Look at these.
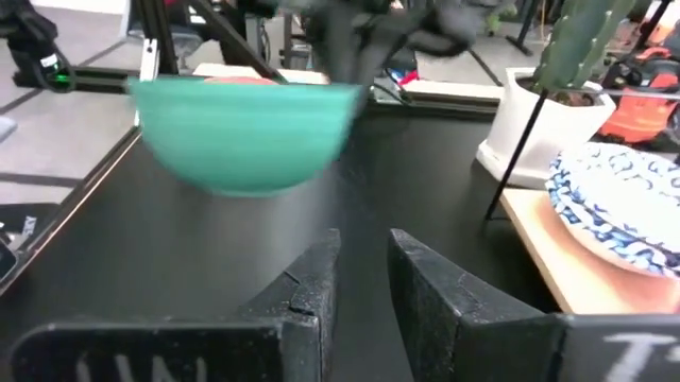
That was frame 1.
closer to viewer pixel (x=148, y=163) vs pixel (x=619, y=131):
pixel (x=148, y=163)
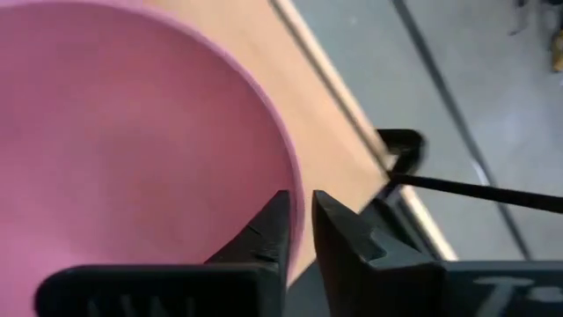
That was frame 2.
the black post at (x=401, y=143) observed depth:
11.3 inches
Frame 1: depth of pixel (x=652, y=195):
15.5 inches
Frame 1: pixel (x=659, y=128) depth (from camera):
87.9 inches
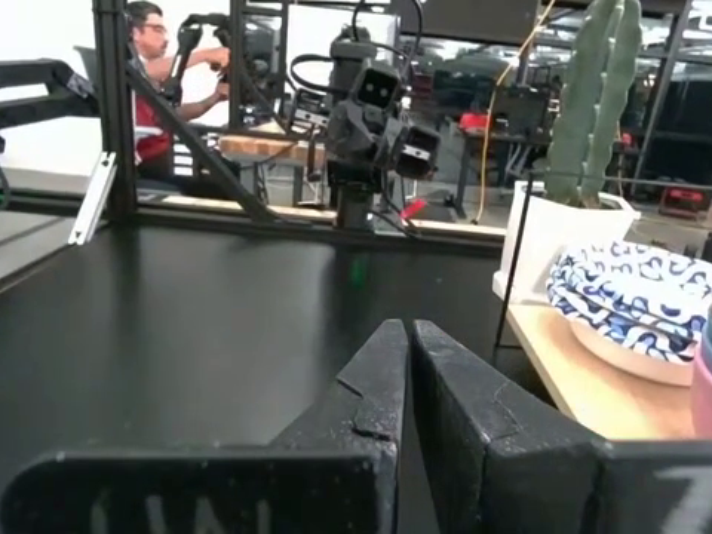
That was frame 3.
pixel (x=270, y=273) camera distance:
24.2 inches
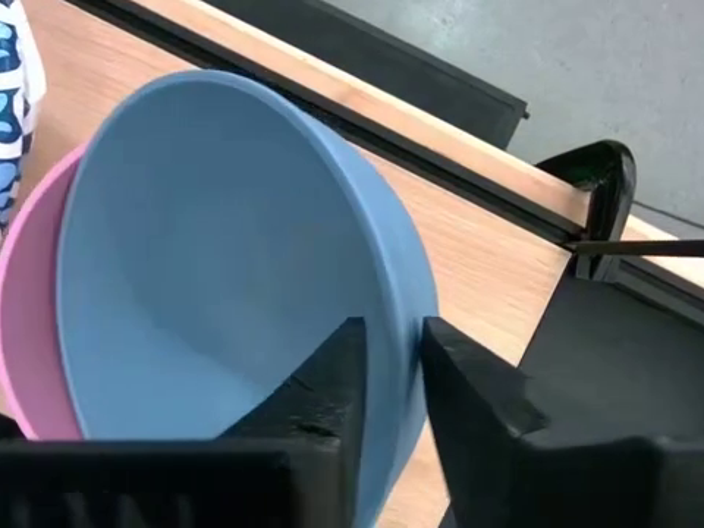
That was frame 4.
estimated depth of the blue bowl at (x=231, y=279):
6.7 inches
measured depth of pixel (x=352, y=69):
25.5 inches
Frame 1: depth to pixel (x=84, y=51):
111.7 inches
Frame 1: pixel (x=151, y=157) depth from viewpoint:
19.7 inches
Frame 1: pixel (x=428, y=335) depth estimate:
3.0 inches
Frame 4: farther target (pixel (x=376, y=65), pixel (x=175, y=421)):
pixel (x=376, y=65)
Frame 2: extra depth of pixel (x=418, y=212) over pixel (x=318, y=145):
3.2 inches
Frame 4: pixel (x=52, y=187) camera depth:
6.7 inches
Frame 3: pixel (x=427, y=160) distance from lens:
23.6 inches
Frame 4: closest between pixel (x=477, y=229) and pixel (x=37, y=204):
pixel (x=37, y=204)
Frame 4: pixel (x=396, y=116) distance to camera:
10.9 inches
